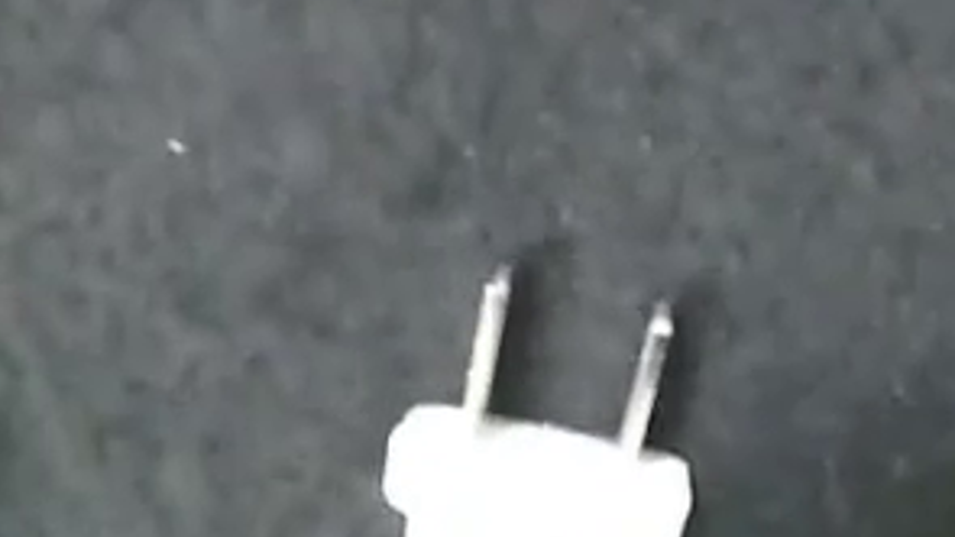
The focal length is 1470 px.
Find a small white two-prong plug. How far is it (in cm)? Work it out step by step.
Position in the image: (542, 493)
Endpoints: (400, 423), (690, 501)
Apparent span = √((690 − 400)² + (501 − 423)²) = 300 px
Physical span ≈ 2.5 cm
Depth = focal length × physical span ÷ apparent span = 1470 × 2.5 ÷ 300 = 12.2 cm
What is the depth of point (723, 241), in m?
0.117
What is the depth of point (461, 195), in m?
0.116
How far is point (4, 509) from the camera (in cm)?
12.6
